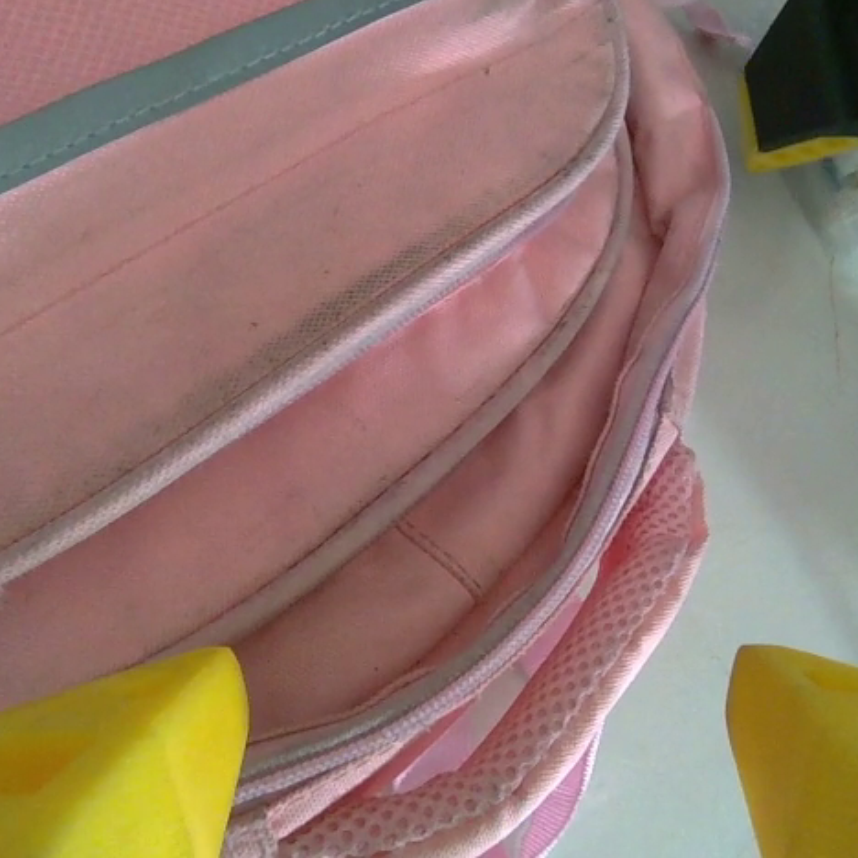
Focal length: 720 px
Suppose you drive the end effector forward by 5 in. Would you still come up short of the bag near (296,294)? no
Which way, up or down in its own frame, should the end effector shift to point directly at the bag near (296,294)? up
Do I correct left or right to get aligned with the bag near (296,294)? left
